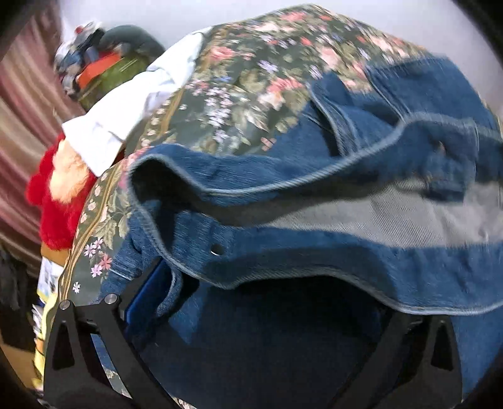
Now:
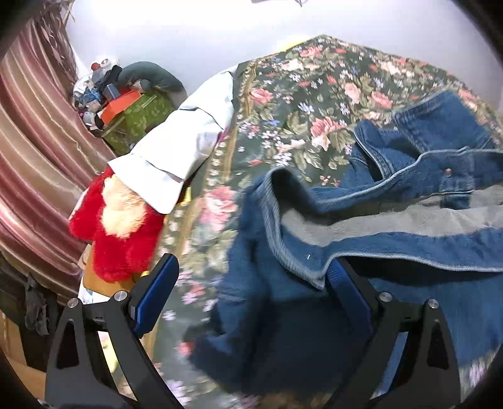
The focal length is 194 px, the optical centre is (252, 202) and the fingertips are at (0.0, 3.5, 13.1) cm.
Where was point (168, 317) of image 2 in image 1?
[77, 290]
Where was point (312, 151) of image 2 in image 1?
[257, 109]
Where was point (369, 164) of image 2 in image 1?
[323, 124]
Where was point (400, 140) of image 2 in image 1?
[377, 106]
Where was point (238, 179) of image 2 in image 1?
[163, 139]
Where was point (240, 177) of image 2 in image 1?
[166, 136]
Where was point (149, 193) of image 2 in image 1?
[91, 155]
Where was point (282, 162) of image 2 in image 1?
[217, 119]
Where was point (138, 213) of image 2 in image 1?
[81, 176]
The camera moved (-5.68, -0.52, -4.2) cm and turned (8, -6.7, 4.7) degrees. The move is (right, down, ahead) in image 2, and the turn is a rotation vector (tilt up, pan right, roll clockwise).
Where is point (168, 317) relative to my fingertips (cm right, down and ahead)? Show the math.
Match in image 1: (77, 290)
Lens distortion: too large to triangulate
Estimated depth ≈ 14.7 cm
Right of the camera ≈ -8.0 cm
Down from the camera ≈ 10.9 cm
From the fingertips = (right, down, depth) - fingertips = (-8.0, 10.9, 14.7) - (0.0, 3.5, 13.1) = (-8.0, 7.4, 1.6) cm
Between the fingers? no
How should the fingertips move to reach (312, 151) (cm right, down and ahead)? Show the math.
Match in image 1: (257, 109)
Lens distortion: too large to triangulate
Estimated depth ≈ 23.6 cm
Right of the camera ≈ 7.7 cm
Down from the camera ≈ -6.6 cm
From the fingertips = (right, down, depth) - fingertips = (7.7, -6.6, 23.6) - (0.0, 3.5, 13.1) = (7.7, -10.1, 10.5) cm
Between the fingers? no
